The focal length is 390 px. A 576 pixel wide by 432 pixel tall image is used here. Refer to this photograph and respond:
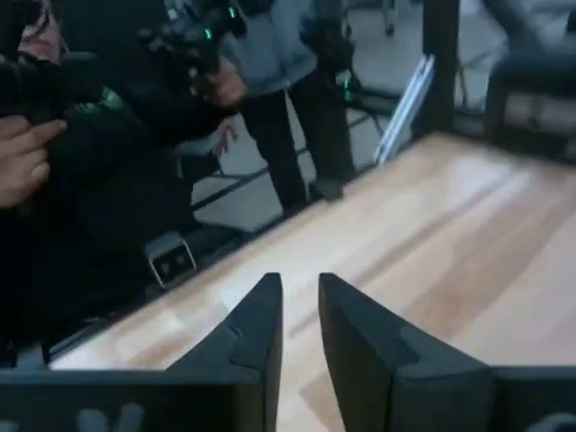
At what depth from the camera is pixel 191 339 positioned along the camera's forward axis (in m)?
0.364

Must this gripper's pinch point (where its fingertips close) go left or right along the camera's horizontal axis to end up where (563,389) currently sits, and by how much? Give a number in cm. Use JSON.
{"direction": "right", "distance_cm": 2.2}

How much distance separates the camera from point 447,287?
0.362 metres

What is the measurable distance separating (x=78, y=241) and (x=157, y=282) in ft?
0.313

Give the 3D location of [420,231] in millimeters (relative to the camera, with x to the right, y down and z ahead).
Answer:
(141, 16, 428)

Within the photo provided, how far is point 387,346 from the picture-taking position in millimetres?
66

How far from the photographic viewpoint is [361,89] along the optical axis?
2.354 ft

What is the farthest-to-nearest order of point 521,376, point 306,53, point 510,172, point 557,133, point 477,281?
1. point 306,53
2. point 510,172
3. point 477,281
4. point 557,133
5. point 521,376

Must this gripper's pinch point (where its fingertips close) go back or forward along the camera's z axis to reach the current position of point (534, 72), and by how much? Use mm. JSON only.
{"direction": "forward", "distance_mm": 84}

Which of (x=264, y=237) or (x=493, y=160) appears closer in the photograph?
(x=264, y=237)

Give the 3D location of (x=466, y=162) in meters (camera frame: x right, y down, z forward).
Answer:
(0.226, -0.068, 0.513)

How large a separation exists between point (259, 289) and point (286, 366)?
0.256 m

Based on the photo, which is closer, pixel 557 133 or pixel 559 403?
pixel 559 403

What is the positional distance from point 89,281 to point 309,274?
9.55 inches

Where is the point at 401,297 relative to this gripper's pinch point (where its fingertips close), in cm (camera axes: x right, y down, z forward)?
(9.9, 5.5, 25.2)

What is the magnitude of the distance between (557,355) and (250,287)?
0.855 feet

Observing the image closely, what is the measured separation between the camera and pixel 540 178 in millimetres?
462

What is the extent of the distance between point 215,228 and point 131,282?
11.1cm

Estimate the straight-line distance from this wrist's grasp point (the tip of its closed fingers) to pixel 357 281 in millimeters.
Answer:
286

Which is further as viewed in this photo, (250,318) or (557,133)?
(557,133)

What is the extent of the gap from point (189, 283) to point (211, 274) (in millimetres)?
27

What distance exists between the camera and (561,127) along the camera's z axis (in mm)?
198

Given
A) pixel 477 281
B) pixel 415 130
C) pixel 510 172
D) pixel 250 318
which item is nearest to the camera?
pixel 250 318

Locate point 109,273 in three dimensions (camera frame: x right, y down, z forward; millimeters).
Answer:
(-200, 64, 424)

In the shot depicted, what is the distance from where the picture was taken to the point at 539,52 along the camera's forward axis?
0.195 meters

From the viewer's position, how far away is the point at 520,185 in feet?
1.503

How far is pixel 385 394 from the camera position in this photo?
0.063 m
